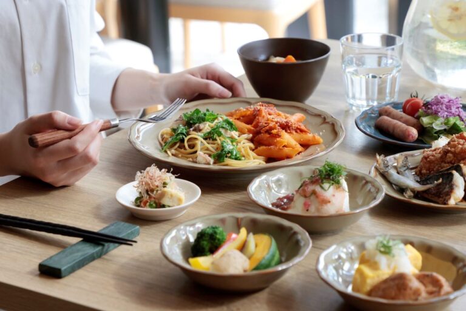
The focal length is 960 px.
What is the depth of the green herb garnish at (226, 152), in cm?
113.1
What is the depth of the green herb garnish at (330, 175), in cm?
98.1
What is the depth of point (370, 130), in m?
1.224
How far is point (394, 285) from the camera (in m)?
0.836
